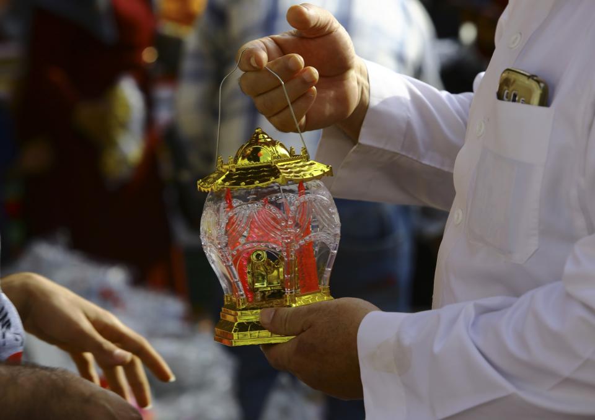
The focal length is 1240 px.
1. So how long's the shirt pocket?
It's 144 mm long.
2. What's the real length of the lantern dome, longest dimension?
close to 140 mm
